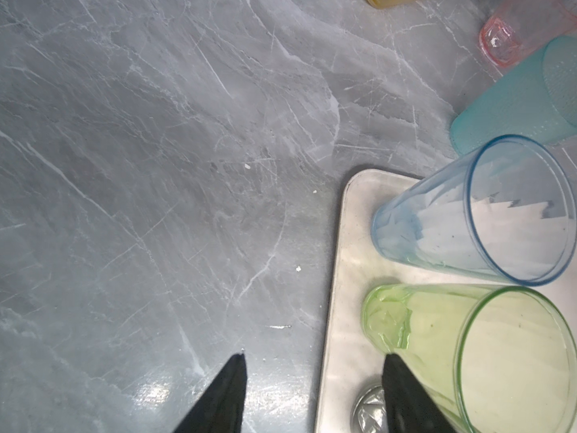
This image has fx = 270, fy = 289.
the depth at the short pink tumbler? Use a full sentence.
The photo places the short pink tumbler at a depth of 28.1 centimeters.
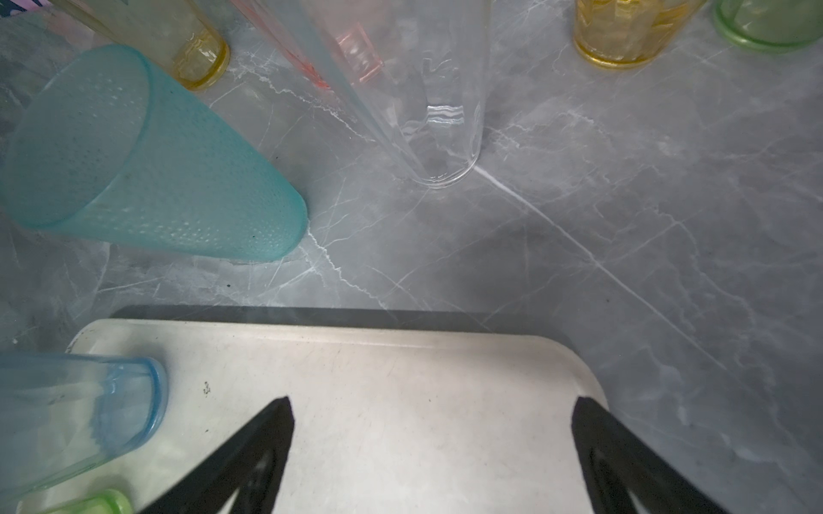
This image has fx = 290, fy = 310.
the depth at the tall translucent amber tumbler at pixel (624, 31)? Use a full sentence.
The photo places the tall translucent amber tumbler at pixel (624, 31) at a depth of 17.1 centimeters.
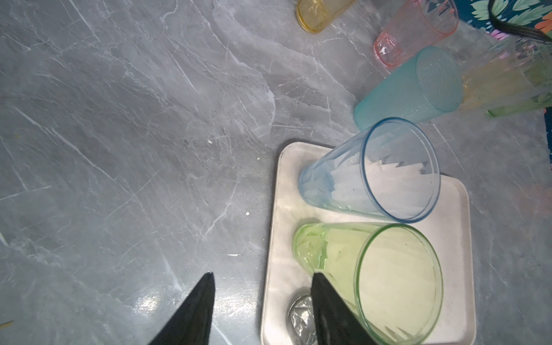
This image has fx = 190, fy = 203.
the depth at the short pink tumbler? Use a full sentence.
The photo places the short pink tumbler at a depth of 27.9 centimeters.
